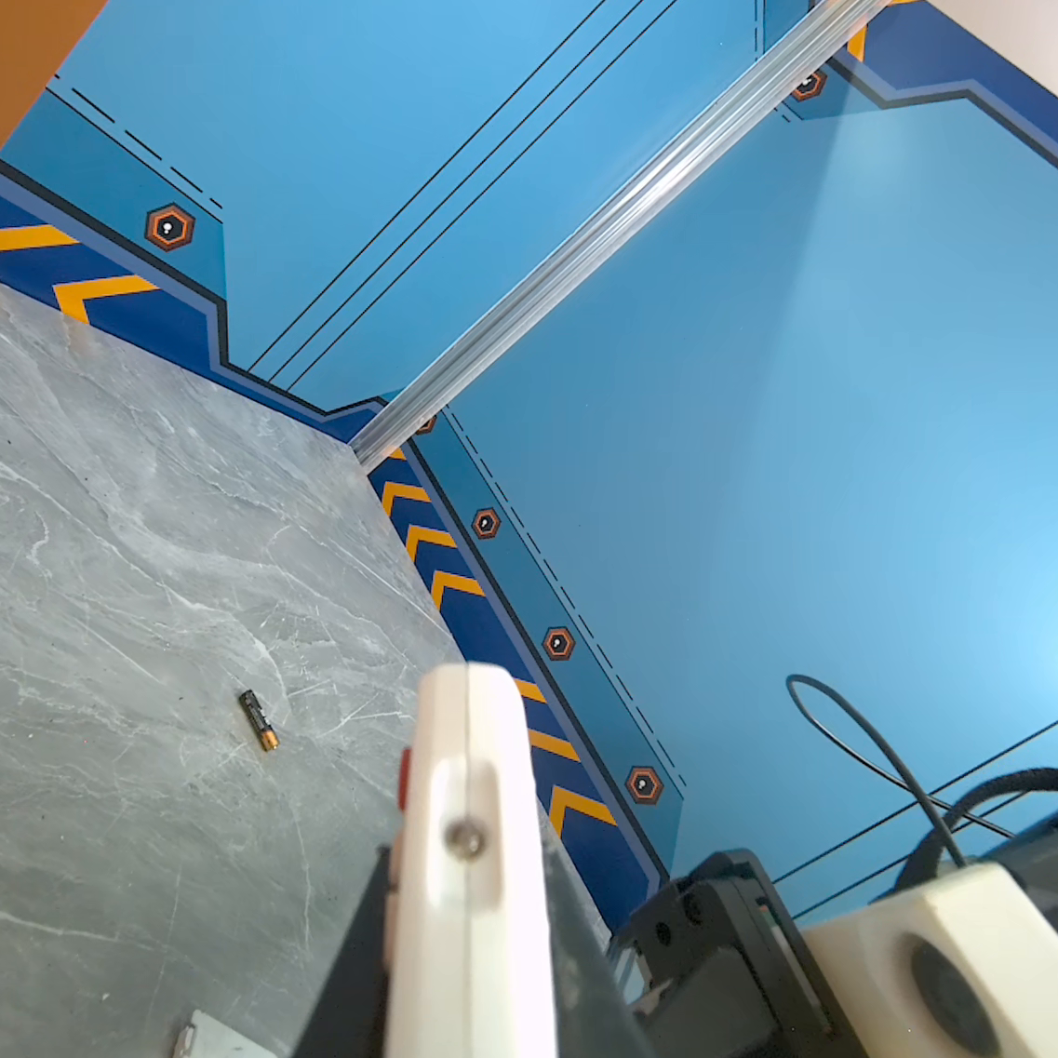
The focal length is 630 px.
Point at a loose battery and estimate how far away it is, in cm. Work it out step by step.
Position in the image: (260, 721)
Opposite edges: (242, 690), (273, 750)
Span in pixels = √((273 - 242)² + (750 - 690)²) = 68 px
True span ≈ 4.7 cm
Distance = focal length × true span / span in pixels = 630 × 4.7 / 68 = 43.5 cm
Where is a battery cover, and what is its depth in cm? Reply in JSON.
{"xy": [224, 1053], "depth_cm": 30.5}
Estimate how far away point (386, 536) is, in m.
0.880
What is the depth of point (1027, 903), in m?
0.119
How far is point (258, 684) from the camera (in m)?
0.488
